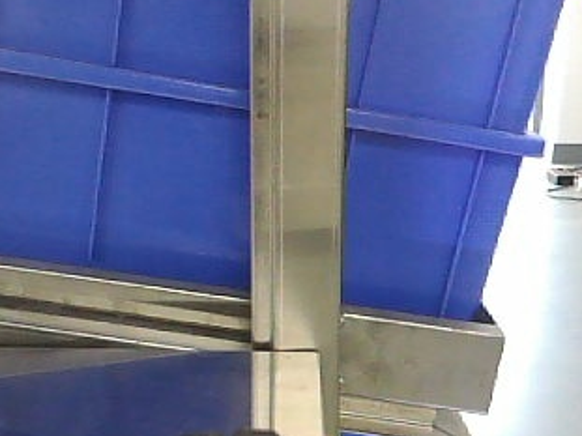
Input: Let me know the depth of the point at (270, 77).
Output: Around 61 cm.
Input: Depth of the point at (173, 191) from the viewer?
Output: Around 72 cm.
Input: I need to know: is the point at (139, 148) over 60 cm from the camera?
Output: Yes.
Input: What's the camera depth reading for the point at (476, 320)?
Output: Around 76 cm.
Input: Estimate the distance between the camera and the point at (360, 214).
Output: Around 73 cm.
